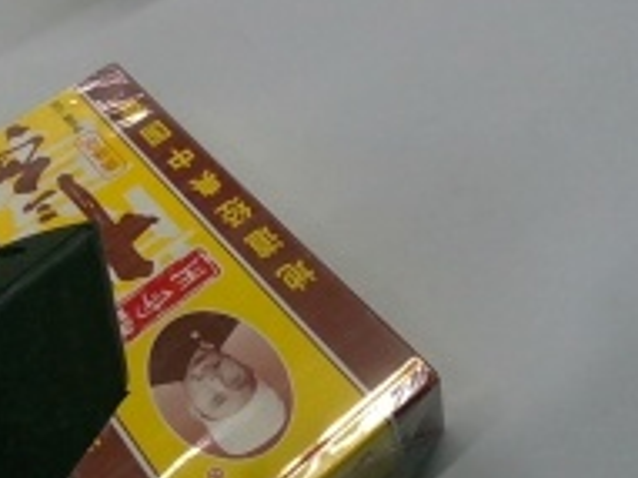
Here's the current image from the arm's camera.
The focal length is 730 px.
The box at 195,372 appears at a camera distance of 135 mm.
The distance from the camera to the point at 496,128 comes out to 187 mm.
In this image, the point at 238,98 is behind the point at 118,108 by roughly 30 mm.
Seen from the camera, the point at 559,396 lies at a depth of 142 mm.
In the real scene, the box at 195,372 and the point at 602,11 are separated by 158 mm, point to point.
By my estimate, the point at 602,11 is 207 mm from the camera.
